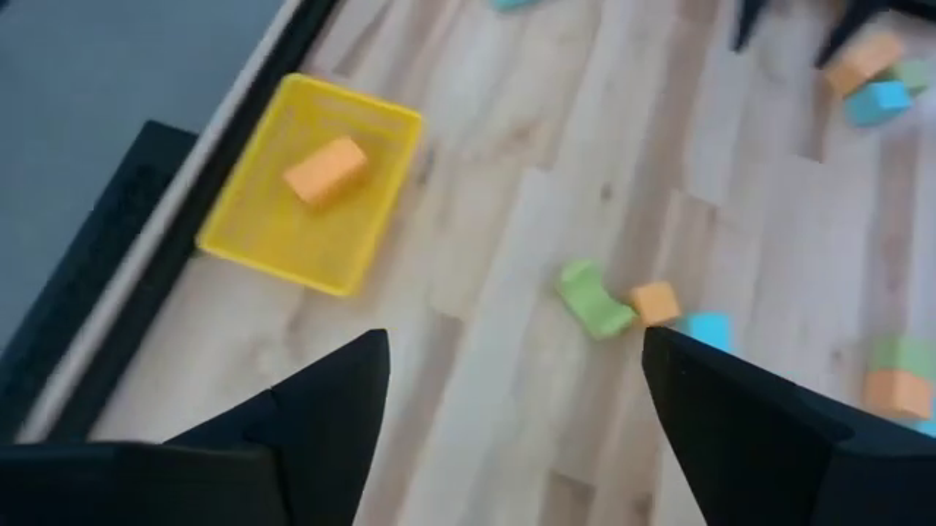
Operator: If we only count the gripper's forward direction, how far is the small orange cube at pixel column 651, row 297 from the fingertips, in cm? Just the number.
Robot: 23.7
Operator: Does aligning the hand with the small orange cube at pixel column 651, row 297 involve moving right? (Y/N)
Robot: Y
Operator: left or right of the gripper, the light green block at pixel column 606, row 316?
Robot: right
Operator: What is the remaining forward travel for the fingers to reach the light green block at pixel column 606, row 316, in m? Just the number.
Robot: 0.233
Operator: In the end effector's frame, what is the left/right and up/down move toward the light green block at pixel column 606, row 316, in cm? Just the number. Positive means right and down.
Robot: (9.1, 10.4)
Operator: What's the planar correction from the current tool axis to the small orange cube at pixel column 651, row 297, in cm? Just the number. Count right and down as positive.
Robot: (12.6, 9.0)
